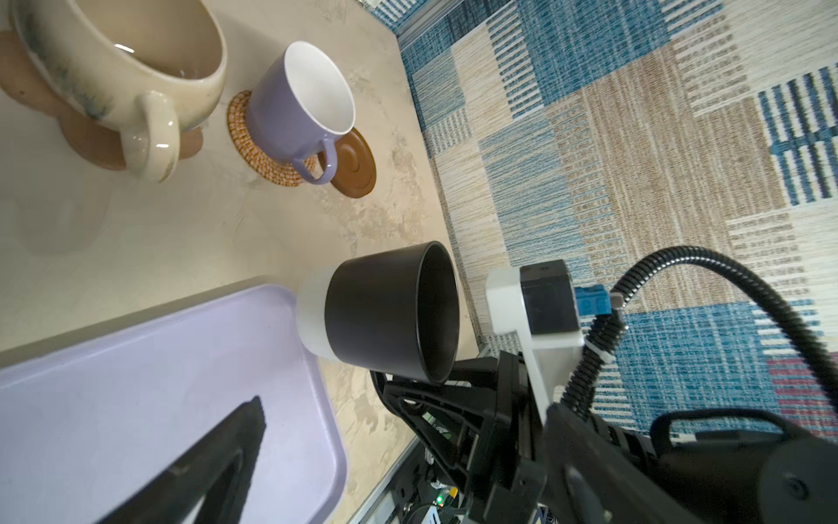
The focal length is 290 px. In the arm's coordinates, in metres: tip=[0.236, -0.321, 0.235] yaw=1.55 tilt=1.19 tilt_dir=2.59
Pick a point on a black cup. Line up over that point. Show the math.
Black cup: at (389, 312)
Spot straight below the gripper: (164, 416)
Error right in the picture: about 0.046 m
Error up in the picture: about 0.052 m
Picture right, in the arm's axes = (cos(yaw), sin(yaw)) = (cos(1.55), sin(1.55)) = (0.021, 1.000)
Picture up, in the arm's axes = (-sin(yaw), cos(yaw)) = (-1.000, 0.021)
Move = error right * picture right + error up * picture up = 0.046 * (0.021, 1.000) + 0.052 * (-1.000, 0.021) = (-0.051, 0.047) m
Target = tip + move = (0.236, -0.321) + (-0.051, 0.047) = (0.185, -0.274) m
Distance to move = sqrt((-0.051)^2 + 0.047^2) = 0.069 m
Already lined up (within 0.02 m)? 0.069 >= 0.02, so no
